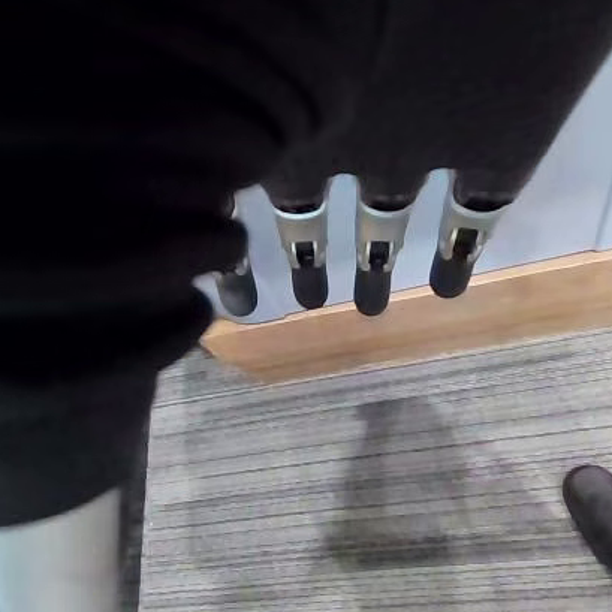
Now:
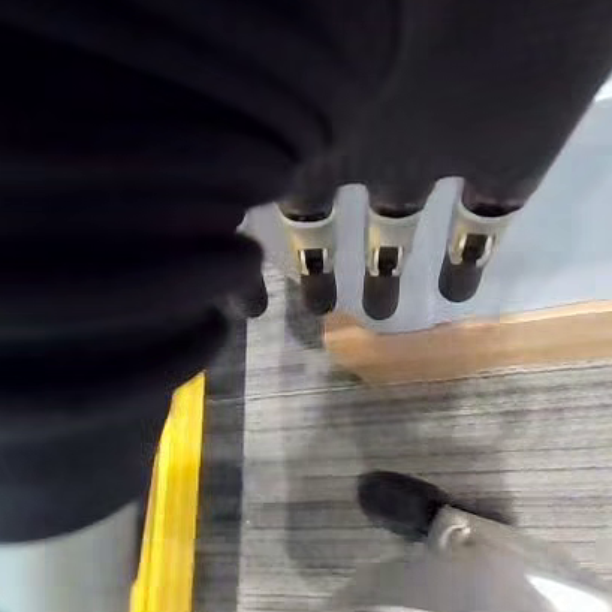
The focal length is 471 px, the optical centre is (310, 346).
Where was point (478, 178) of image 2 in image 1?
on the gripper
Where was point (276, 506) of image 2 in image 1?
[177, 506]
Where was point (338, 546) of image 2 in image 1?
[235, 539]
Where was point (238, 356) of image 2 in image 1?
hidden
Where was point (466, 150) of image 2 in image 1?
on the gripper
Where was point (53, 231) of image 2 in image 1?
on the gripper
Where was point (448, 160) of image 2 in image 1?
on the gripper
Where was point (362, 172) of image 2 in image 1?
on the gripper
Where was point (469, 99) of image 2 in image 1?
on the gripper
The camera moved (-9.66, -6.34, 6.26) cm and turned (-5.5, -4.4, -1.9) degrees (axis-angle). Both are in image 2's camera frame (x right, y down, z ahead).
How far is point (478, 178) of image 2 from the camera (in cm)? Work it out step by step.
Match in image 1: it moves with the camera, so can't triangulate
Depth ≈ 8.8 cm
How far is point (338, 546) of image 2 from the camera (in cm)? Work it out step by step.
Match in image 1: (235, 539)
Lens distortion: small
Without the rotation = (235, 539) rotated by (5.5, 4.4, 1.9) degrees = (268, 485)
Disparity in x = 268 - 338 = -70 px
Pixels from centre = 268 - 310 = -42 px
Depth = (focal length · move right - pixels from centre · move ahead) / disparity = (471 · (-9.66) - (-42) · 6.26) / (-70) = (-4549.86 - (-262.92)) / (-70) = -4286.94 / (-70) = 61.2 cm
